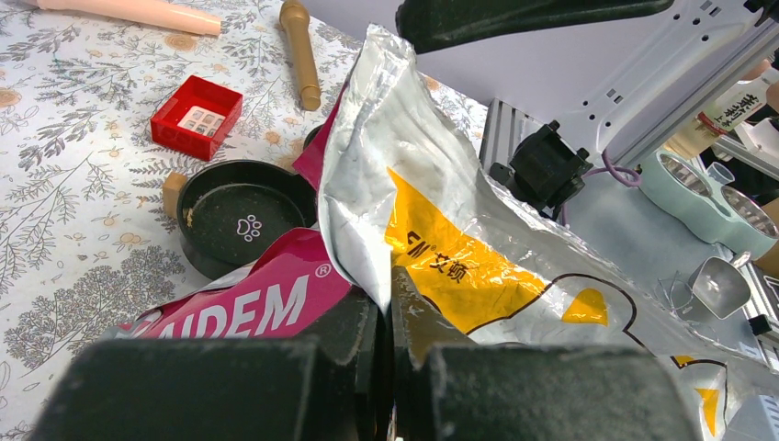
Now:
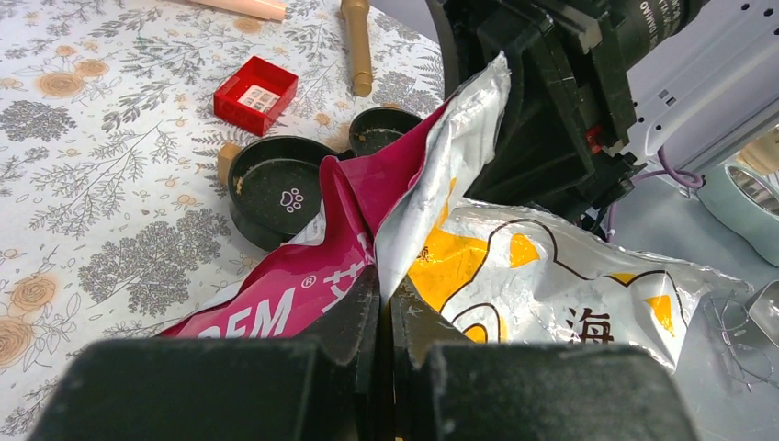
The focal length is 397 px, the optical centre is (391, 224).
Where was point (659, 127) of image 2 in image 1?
[608, 123]
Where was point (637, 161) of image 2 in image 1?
[589, 156]
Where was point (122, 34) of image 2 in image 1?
[34, 57]
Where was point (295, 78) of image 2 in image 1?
[239, 96]
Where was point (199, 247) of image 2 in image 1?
[150, 290]
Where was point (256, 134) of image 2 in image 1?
[202, 159]
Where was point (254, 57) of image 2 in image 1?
[192, 76]
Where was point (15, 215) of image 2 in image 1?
out of view
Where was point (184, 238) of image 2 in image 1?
[131, 281]
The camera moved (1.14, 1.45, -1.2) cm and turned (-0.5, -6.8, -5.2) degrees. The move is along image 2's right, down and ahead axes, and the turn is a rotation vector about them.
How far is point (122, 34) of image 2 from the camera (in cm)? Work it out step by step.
In image 1: (34, 57)
Lens distortion: small
Without the rotation = (34, 57) rotated by (0.5, 6.8, 5.2) degrees = (125, 41)
Shift in y = 41 - 34 = 7 px, too small to triangulate
Depth by eye ~ 50.2 cm
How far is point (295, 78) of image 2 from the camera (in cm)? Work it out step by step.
In image 1: (239, 96)
Lens distortion: small
Without the rotation = (239, 96) rotated by (0.5, 6.8, 5.2) degrees = (302, 86)
Shift in y = 86 - 78 = 8 px, too small to triangulate
Depth by eye ~ 51.4 cm
